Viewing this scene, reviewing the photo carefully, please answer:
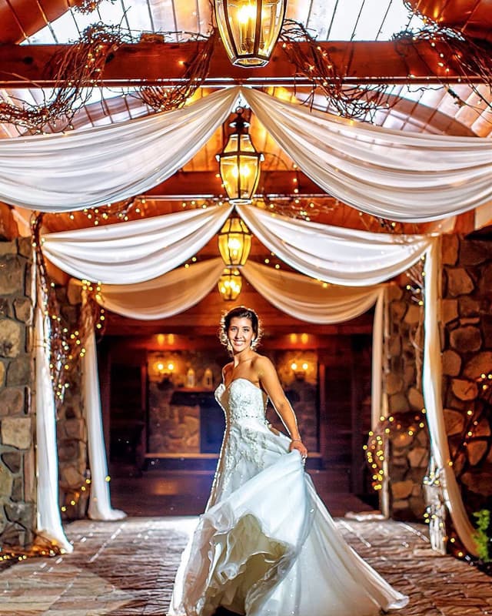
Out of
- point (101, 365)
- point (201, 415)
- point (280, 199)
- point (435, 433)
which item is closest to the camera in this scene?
point (435, 433)

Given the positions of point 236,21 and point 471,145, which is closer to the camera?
point 236,21

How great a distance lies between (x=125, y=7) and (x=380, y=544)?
471 cm

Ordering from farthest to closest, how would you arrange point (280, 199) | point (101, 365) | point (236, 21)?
1. point (101, 365)
2. point (280, 199)
3. point (236, 21)

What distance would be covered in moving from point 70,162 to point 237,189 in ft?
4.71

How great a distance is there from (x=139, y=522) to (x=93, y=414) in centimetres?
120

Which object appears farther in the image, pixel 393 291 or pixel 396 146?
pixel 393 291

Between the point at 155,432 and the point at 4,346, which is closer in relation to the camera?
the point at 4,346

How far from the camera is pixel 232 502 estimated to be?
4.30 metres

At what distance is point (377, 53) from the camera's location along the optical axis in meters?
4.51

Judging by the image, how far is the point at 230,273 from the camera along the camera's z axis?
861 cm

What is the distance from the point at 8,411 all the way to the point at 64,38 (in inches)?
122

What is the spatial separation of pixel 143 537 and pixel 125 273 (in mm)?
2595

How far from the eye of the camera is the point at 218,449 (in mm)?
14945

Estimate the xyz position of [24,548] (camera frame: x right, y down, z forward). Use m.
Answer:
(-1.72, 1.87, 6.68)

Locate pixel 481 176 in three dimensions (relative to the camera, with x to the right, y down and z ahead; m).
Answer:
(1.21, -0.67, 4.41)

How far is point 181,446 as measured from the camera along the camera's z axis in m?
15.4

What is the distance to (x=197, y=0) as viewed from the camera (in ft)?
17.1

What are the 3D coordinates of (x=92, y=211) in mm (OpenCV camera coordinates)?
(-1354, -852, 7582)

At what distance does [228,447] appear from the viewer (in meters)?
4.96

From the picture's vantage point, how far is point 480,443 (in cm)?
679

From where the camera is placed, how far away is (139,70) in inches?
177

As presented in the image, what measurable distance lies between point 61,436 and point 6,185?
5.24m
